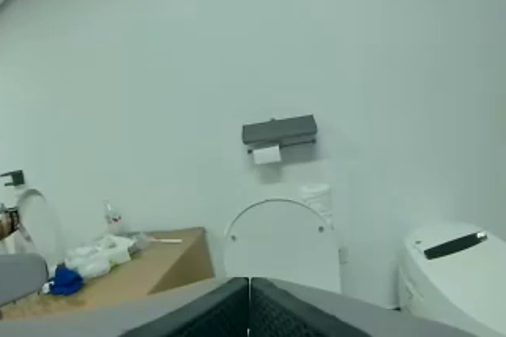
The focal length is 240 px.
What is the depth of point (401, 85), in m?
0.880
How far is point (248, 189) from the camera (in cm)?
103.2
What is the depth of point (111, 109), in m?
1.090
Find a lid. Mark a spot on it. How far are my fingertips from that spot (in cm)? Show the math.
Where the fingertips would meet: pixel (236, 272), depth ≈ 10.7 cm
Lid: pixel (276, 238), depth ≈ 72.3 cm
Forward = object depth − fingertip depth = 72.3 − 10.7 = 61.6 cm
Right of the fingertips ≈ 8.7 cm
Down from the fingertips ≈ 19.2 cm
Straight-line distance = √(forward² + right² + down²) = √(61.6² + 8.7² + 19.2²) = 65.1 cm
